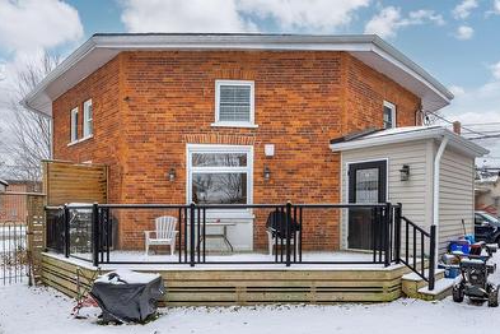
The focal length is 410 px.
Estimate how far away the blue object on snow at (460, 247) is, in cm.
664.8
